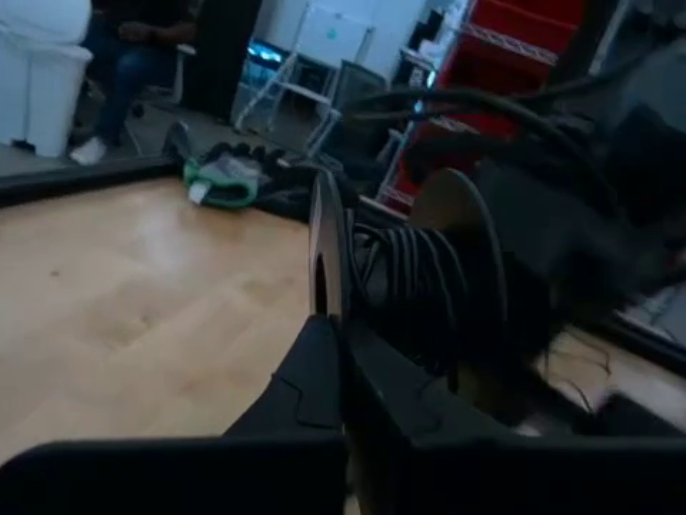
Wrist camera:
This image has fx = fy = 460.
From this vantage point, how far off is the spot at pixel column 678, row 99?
About 0.190 m.

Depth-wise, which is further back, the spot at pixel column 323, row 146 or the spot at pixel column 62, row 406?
The spot at pixel column 323, row 146.

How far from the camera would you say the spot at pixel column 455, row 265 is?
About 0.128 m.

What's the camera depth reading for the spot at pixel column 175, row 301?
About 0.316 m.

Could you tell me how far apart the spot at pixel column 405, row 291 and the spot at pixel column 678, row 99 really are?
About 0.146 m.

